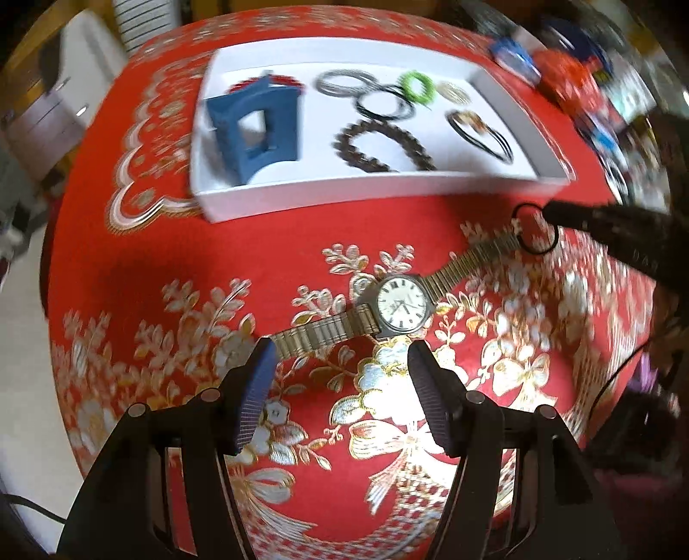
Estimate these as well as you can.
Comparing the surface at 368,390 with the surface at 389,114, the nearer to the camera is the surface at 368,390.
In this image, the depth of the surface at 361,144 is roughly 18 cm.
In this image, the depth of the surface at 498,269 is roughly 18 cm.
